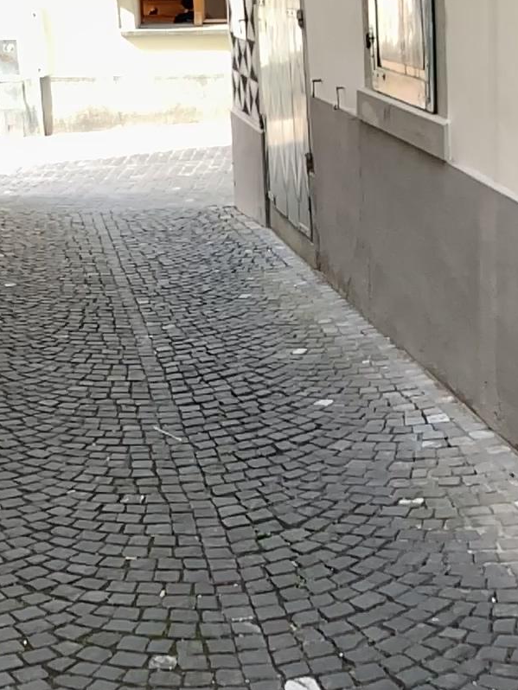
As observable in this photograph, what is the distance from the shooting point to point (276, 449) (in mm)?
4823

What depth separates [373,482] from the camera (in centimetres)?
447

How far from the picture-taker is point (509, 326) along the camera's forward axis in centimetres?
458

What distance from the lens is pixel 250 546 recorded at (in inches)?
158

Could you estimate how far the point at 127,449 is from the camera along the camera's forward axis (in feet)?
16.0

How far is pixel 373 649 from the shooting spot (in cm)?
337

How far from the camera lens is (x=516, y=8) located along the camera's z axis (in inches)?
168

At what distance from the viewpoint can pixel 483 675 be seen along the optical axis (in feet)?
10.5

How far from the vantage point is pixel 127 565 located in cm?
391
